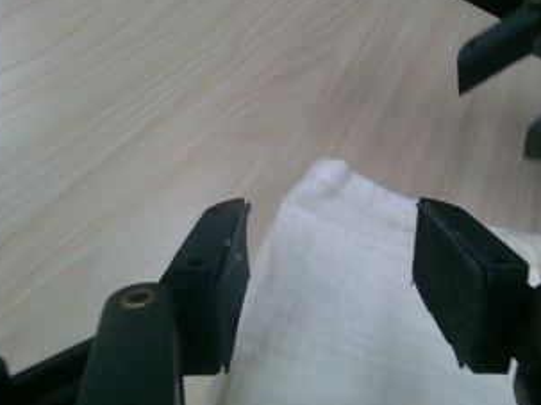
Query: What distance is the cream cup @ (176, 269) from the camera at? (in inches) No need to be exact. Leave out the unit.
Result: can't see any cream cup
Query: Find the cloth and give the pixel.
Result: (336, 318)
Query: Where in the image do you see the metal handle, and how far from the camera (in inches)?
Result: can't see any metal handle
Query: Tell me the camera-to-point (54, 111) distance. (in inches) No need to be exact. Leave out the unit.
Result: 8
